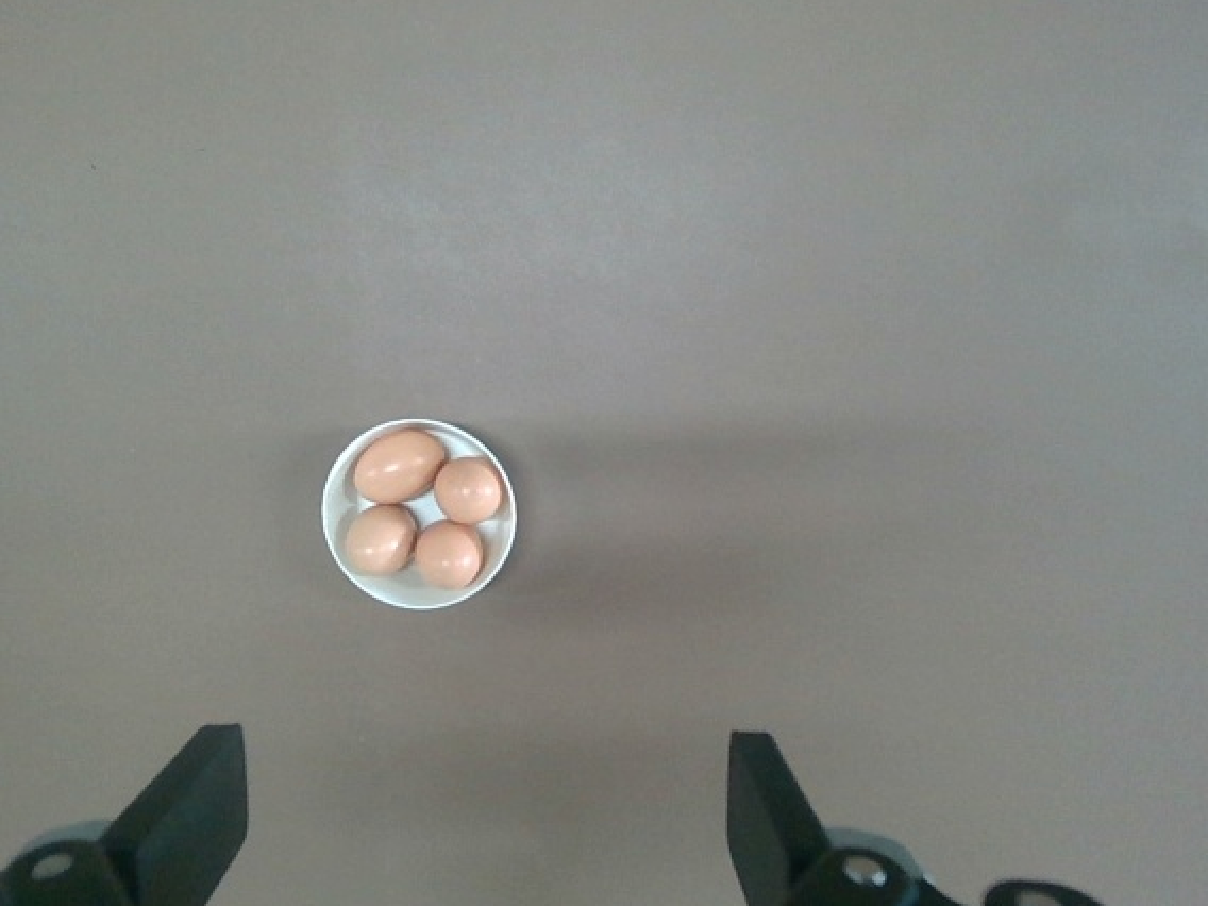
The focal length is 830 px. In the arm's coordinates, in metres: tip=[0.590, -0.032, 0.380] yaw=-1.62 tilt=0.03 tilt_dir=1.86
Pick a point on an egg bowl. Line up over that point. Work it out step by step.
Egg bowl: at (400, 590)
Going straight down, the gripper lands at: (545, 467)
Error right in the image: about -0.091 m
Error up in the image: about -0.073 m
Image right, in the arm's axes = (cos(yaw), sin(yaw)) = (cos(-1.62), sin(-1.62)) = (-0.049, -0.999)
Image up, in the arm's axes = (-sin(yaw), cos(yaw)) = (0.999, -0.049)
Move = error right * image right + error up * image up = -0.091 * (-0.049, -0.999) + (-0.073) * (0.999, -0.049) = (-0.068, 0.094) m
Target = tip + move = (0.590, -0.032) + (-0.068, 0.094) = (0.522, 0.062) m
Length of the move = sqrt((-0.068)^2 + 0.094^2) = 0.116 m
Lined up already (within 0.02 m)? 0.116 >= 0.02, so no
